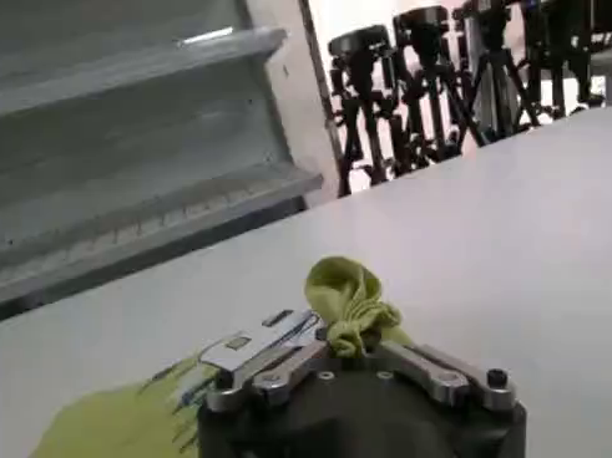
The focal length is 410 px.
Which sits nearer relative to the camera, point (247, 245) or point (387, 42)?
point (247, 245)

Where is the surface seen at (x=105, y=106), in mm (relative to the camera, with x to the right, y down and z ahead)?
(-578, -353, 1208)

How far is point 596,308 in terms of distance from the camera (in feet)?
0.862

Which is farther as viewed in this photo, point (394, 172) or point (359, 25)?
point (359, 25)

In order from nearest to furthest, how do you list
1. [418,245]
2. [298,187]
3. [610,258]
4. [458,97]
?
[610,258], [418,245], [298,187], [458,97]

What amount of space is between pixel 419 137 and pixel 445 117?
0.236 meters

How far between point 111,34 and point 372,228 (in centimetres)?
110.6

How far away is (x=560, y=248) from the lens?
342 millimetres

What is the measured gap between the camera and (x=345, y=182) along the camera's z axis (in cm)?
100.9

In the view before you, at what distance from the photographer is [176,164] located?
1306mm

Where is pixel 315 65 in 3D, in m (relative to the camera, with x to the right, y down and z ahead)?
(0.023, -0.364, 0.918)

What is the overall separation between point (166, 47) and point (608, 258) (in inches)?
50.24

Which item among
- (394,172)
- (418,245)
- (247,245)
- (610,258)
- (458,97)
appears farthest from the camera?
(458,97)

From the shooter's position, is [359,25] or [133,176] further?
[359,25]

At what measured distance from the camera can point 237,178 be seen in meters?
1.266

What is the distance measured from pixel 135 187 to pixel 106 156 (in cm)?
11.8

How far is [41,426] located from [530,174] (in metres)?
0.569

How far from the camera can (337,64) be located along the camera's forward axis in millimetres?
1259

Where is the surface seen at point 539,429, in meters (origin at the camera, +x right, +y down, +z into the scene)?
(0.116, 0.100, 0.197)

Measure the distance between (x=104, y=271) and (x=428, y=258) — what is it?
1.131m

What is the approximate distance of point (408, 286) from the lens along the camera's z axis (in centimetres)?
35.0

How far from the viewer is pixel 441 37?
134.2 cm

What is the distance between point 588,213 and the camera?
0.384 meters
